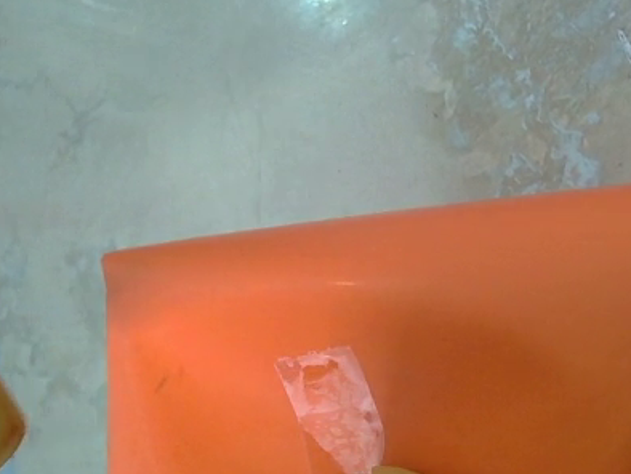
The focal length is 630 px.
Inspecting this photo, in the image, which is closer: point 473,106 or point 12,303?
point 473,106

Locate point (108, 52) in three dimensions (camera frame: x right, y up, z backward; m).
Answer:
(-0.136, 0.122, -0.439)

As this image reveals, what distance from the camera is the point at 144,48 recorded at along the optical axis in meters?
0.408

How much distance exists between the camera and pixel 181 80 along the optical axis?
0.382m

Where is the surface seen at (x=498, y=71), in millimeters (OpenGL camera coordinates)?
(71, 63, -240)

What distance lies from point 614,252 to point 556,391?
0.057 ft

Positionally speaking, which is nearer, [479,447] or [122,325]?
[479,447]

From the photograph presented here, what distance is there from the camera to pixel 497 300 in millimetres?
78

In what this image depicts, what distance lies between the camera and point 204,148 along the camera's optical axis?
36.8cm

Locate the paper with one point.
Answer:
(554, 297)

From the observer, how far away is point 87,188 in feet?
1.517

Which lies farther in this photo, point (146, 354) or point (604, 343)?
point (146, 354)

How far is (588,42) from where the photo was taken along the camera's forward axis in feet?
0.710

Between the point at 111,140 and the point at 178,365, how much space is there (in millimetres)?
344

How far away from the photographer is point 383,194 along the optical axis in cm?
28.0

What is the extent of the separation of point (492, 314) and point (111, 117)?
40.3 centimetres

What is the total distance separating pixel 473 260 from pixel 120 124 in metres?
0.385

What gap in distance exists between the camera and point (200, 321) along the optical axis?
4.76 inches
